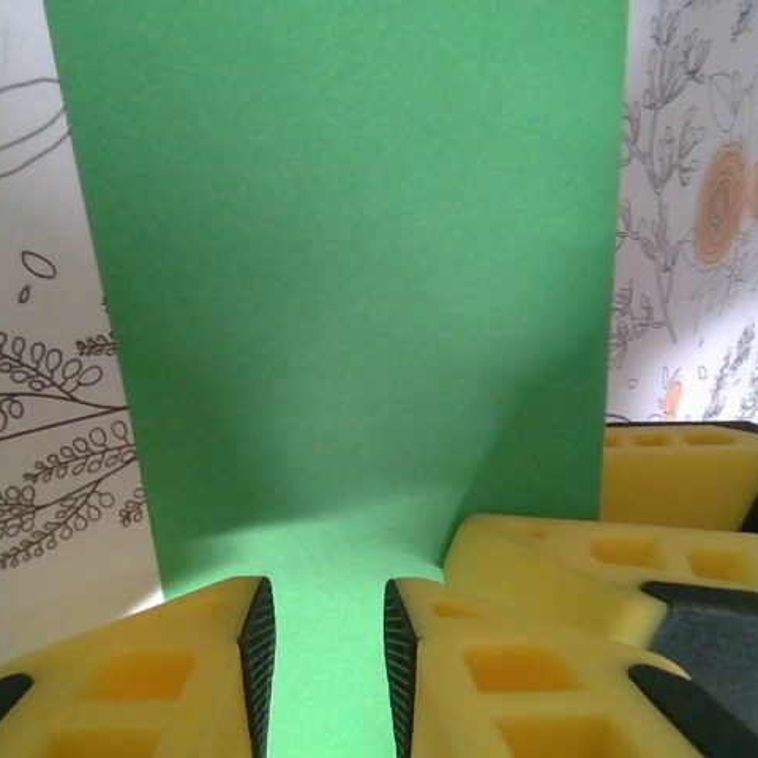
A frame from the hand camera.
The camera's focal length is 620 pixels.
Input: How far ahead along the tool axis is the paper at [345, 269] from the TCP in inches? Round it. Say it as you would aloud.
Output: one inch
